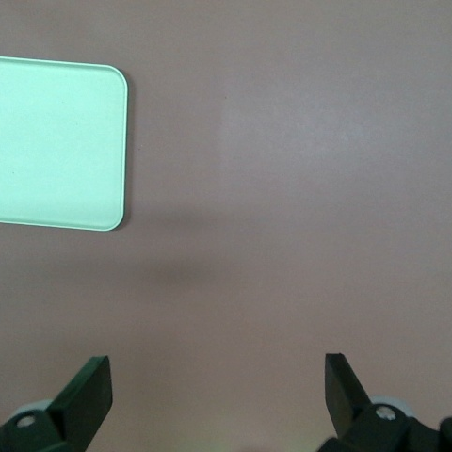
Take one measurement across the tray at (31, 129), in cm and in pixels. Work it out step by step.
Real size ~ 26.5 cm
Edge pixels: (23, 223), (37, 60)
Apparent size = sqrt((37 - 23)**2 + (223 - 60)**2) = 164 px
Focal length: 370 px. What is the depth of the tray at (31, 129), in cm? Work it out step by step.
Distance = focal length * real size / apparent size = 370 * 26.5 / 164 = 59.8 cm
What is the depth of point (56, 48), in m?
0.572
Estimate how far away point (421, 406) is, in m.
0.663
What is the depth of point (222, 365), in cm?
65.8
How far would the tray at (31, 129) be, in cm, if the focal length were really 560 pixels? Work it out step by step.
Distance = focal length * real size / apparent size = 560 * 26.5 / 164 = 90.5 cm
